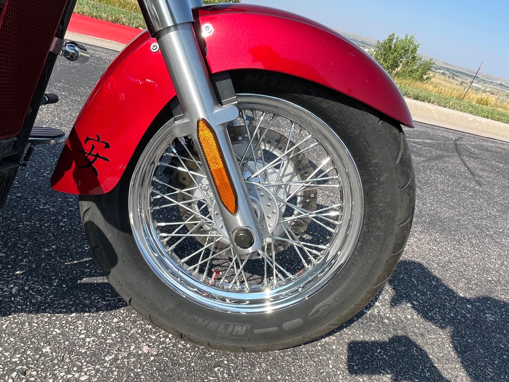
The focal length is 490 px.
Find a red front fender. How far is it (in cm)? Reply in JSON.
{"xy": [224, 53], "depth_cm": 80.9}
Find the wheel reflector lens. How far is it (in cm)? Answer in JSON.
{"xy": [216, 165], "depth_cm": 82.5}
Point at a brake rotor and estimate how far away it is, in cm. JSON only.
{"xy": [270, 176], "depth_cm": 105.7}
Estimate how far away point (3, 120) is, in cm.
81.7
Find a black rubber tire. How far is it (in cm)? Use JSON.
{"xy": [332, 298], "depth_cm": 91.7}
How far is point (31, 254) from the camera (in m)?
1.087
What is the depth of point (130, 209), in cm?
91.6
